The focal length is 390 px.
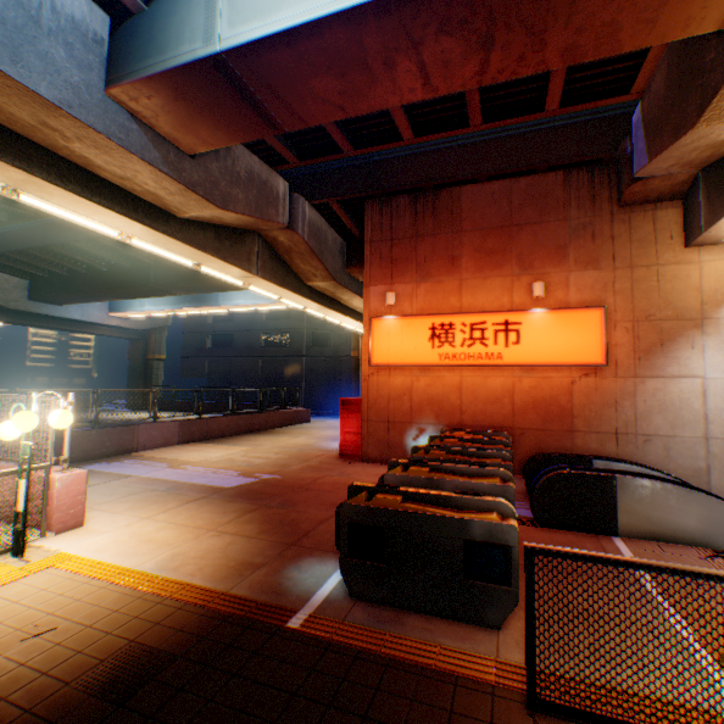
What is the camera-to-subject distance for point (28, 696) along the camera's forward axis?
3.06m

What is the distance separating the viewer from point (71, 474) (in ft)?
21.1

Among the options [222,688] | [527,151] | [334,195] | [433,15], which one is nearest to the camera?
[222,688]

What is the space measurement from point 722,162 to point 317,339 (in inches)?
1458

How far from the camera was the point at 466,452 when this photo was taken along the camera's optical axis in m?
7.75

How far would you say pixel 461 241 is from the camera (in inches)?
480

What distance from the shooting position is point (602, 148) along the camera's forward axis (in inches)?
435

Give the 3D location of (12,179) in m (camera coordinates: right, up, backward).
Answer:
(-6.58, 3.44, -7.29)

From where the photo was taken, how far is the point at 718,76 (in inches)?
220

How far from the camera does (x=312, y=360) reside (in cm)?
4241

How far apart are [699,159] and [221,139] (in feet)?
33.6

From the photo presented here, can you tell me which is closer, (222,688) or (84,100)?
(222,688)

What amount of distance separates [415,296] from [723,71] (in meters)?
8.16

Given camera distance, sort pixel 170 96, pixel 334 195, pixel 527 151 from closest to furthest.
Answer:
pixel 170 96, pixel 527 151, pixel 334 195

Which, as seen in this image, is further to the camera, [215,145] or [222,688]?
[215,145]

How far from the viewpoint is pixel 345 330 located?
4114cm

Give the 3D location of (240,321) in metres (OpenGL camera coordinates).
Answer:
(-13.95, 4.73, -44.84)

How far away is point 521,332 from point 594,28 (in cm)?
704

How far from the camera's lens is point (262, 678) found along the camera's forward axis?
3.29 meters

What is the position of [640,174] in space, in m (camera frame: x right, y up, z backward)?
(6.71, 4.51, -9.32)

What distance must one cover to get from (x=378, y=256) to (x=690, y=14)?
885 cm

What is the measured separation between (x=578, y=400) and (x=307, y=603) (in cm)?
934

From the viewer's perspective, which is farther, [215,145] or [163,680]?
[215,145]
